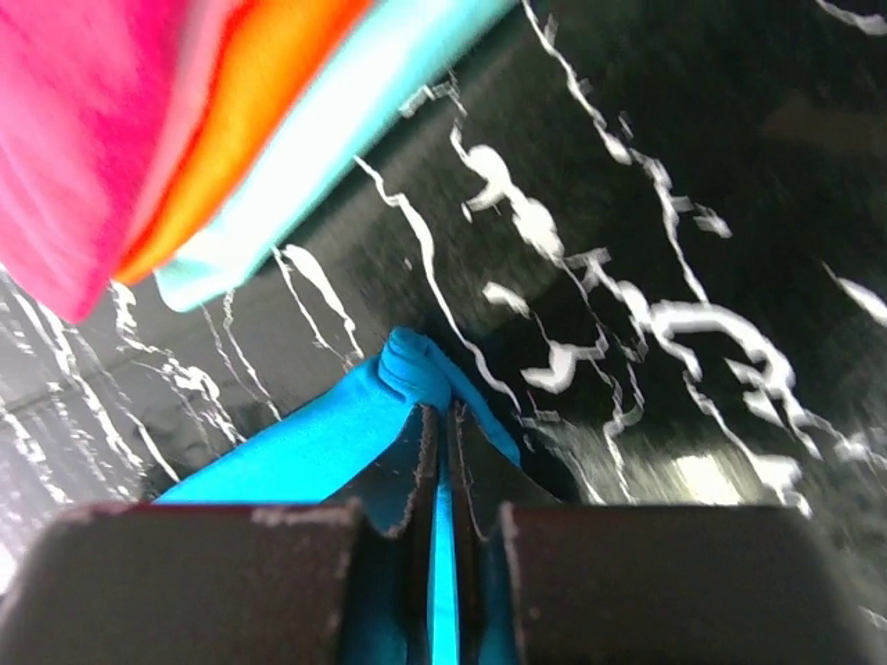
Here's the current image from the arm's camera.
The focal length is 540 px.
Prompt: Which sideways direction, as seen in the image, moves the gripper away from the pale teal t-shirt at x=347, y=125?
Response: Right

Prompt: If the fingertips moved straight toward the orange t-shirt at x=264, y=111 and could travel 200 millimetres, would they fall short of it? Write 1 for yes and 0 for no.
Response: 0

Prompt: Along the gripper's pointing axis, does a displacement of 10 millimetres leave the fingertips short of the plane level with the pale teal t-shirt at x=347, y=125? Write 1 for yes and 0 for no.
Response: 1

